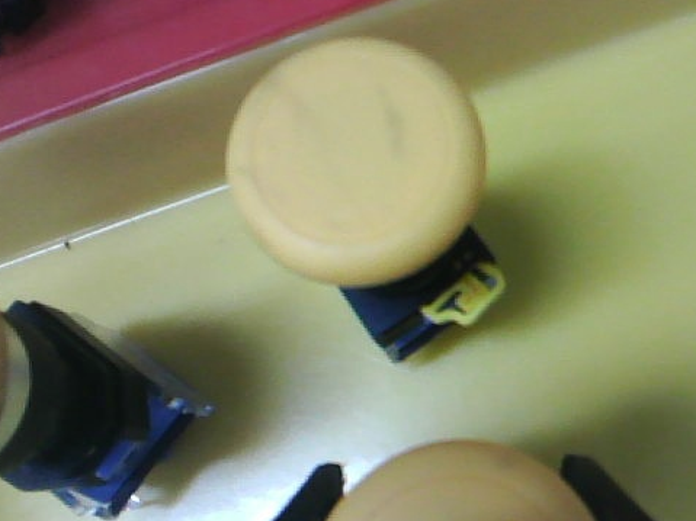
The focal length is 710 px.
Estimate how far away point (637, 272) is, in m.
0.172
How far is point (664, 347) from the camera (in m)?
0.168
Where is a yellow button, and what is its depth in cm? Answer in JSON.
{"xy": [356, 156], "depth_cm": 10.3}
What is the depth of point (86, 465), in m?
0.134
